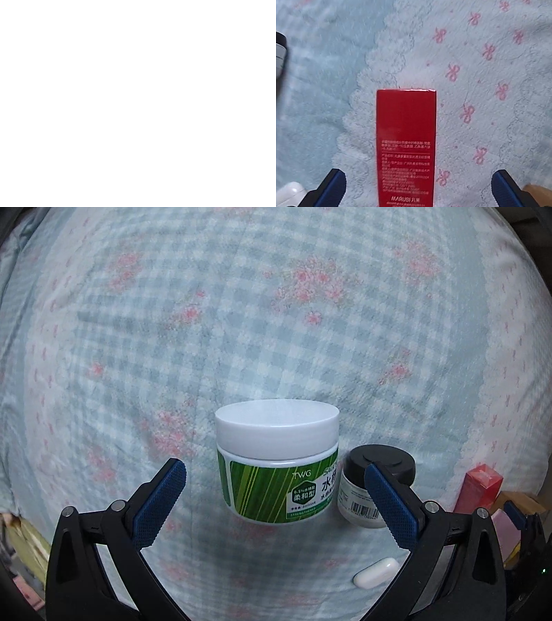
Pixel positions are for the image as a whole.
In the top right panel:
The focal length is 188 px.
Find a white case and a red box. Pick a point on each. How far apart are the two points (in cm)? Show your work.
White case: pixel (289, 194), depth: about 15.3 cm
Red box: pixel (406, 157), depth: about 12.5 cm
Difference in the image plane: about 14.0 cm
Depth difference = 15.3 - 12.5 = 2.8 cm
Straight-line distance = sqrt(difference in the image plane^2 + depth difference^2) = sqrt(14.0^2 + 2.8^2) = 14.3 cm
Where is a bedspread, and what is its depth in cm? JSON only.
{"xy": [509, 64], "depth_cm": 15.5}
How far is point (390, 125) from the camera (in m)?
0.125
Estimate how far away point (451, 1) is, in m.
0.158
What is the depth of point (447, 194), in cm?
15.9
